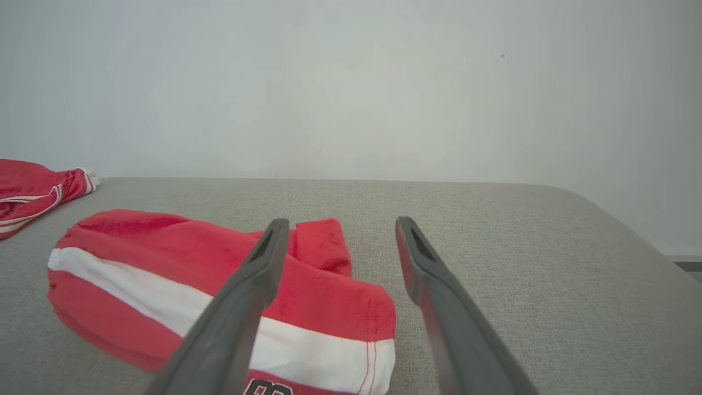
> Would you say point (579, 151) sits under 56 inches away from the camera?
Yes
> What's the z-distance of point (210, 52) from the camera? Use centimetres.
The camera is 55.9 centimetres from point (210, 52).
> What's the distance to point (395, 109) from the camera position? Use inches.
Maybe 22.9 inches.
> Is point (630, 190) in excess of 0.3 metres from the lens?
Yes
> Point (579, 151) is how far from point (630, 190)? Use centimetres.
roughly 17.7 centimetres
